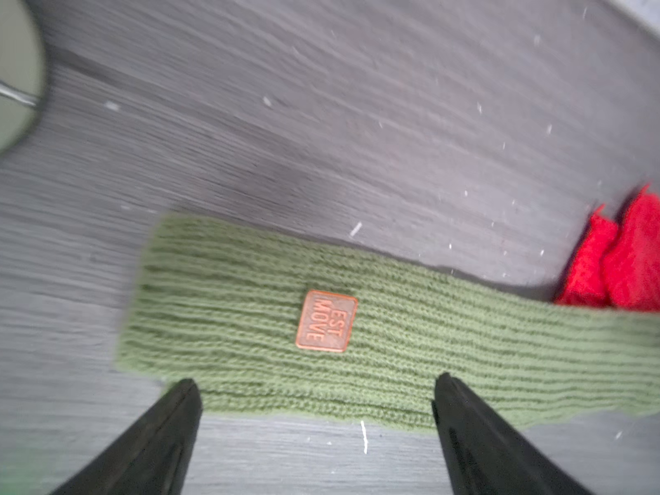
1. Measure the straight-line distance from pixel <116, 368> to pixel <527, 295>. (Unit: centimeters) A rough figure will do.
27 centimeters.
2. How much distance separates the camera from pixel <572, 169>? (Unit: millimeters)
214 millimeters.
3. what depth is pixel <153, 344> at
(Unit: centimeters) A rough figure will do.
14 centimeters.
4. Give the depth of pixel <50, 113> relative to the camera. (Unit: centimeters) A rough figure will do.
11 centimeters.
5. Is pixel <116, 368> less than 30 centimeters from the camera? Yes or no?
Yes.
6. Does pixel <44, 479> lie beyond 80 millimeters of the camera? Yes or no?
Yes.
